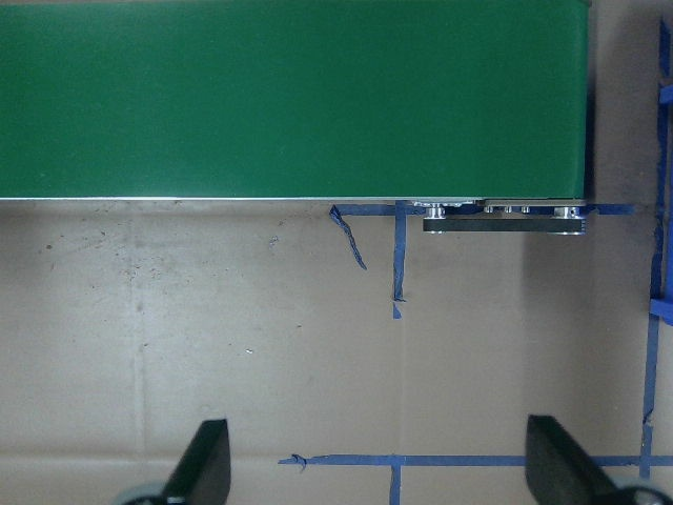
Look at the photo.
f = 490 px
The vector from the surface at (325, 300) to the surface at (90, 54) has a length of 279 millimetres.
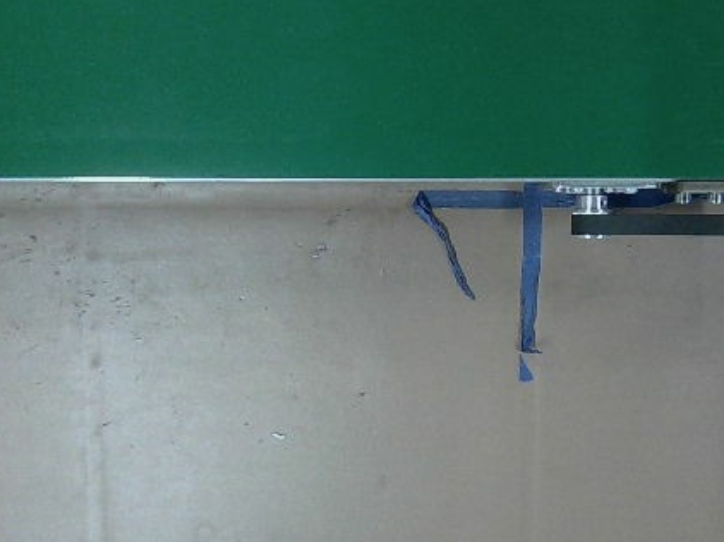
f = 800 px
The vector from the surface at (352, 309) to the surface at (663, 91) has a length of 197 millimetres.
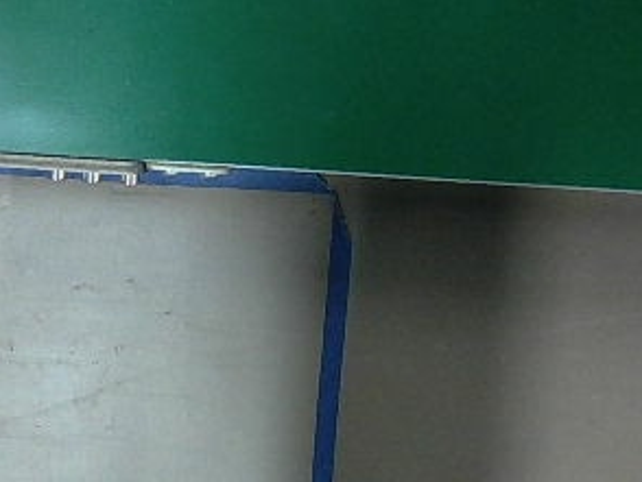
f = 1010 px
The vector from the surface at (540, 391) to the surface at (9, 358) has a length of 250 millimetres.
